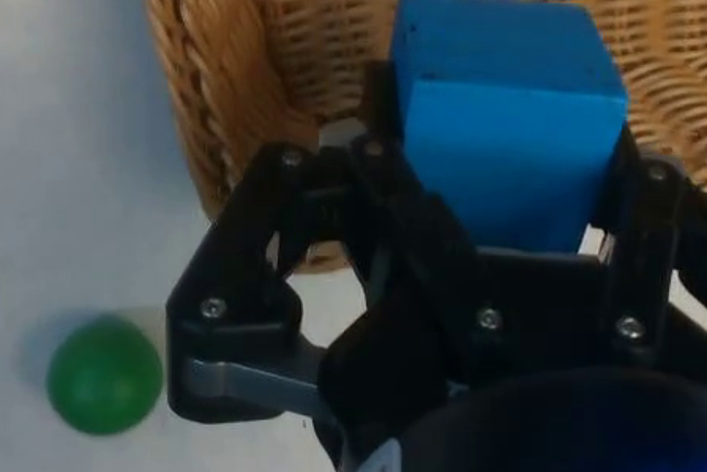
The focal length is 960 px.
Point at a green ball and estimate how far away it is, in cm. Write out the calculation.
Pixel: (104, 379)
Endpoints: (64, 419), (145, 338)
Size in pixels = √((145 - 64)² + (419 - 338)²) = 115 px
Real size ≈ 4.3 cm
Depth = focal length · real size / size in pixels = 960 · 4.3 / 115 = 35.9 cm
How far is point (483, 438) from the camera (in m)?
0.116
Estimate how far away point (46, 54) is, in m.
0.329
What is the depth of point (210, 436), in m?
0.432
